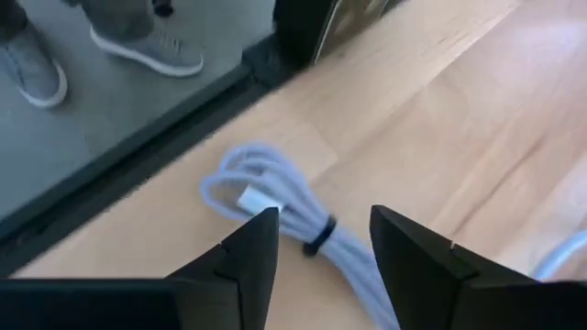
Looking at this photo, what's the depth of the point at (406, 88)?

159mm

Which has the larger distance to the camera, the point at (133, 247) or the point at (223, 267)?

the point at (133, 247)

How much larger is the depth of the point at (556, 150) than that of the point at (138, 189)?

53mm

